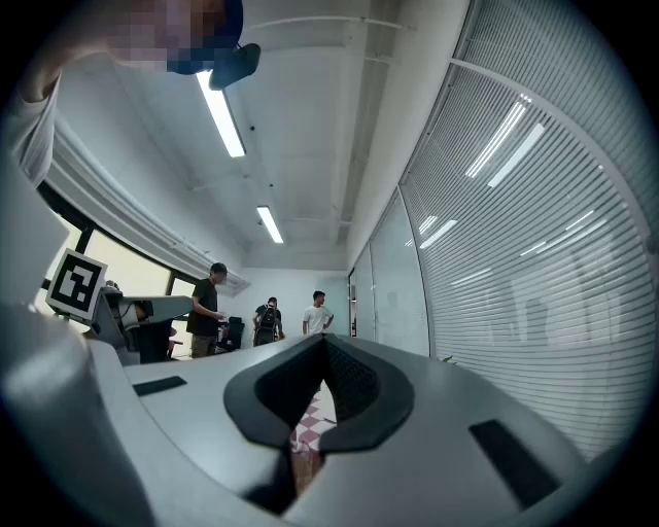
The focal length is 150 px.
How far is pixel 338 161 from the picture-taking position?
7.236ft

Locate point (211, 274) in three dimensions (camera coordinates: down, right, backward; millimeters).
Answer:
(175, -1518, -1732)

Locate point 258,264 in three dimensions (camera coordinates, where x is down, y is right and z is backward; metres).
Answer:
(0.097, -2.128, -4.482)

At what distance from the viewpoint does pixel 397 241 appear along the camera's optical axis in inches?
57.36

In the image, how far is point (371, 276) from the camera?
2278 millimetres

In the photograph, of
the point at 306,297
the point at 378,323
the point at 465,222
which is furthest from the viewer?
the point at 306,297

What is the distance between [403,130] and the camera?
110.1cm

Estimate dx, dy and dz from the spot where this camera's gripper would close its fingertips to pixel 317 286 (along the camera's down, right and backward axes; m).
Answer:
(0.670, -0.319, -4.195)

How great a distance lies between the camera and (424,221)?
1.03 m

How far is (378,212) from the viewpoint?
1940 millimetres

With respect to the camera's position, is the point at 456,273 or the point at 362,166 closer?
the point at 456,273

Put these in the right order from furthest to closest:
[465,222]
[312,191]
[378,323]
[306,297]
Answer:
[306,297] > [312,191] > [378,323] > [465,222]

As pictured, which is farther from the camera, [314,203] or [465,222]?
[314,203]

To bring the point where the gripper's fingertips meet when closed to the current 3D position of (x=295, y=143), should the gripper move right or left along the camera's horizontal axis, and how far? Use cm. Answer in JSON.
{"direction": "left", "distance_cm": 50.5}

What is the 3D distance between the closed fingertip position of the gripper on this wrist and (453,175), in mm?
1092

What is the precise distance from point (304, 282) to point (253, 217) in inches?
85.73

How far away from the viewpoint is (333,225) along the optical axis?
12.824 ft

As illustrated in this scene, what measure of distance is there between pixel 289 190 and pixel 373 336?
294.0 centimetres

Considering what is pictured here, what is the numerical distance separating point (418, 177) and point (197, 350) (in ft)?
9.53

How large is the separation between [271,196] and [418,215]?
8.950 ft

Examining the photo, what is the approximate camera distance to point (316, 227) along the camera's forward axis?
13.546 feet

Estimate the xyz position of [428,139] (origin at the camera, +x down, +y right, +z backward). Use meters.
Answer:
(-0.890, 0.728, -0.854)

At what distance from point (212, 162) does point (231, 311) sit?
3.75m

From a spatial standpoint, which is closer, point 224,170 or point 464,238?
point 464,238

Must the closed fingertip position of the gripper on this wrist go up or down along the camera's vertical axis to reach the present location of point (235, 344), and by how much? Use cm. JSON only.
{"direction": "down", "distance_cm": 205.1}

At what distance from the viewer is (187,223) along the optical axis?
94.36 inches

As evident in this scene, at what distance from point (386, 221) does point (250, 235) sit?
3.93 m
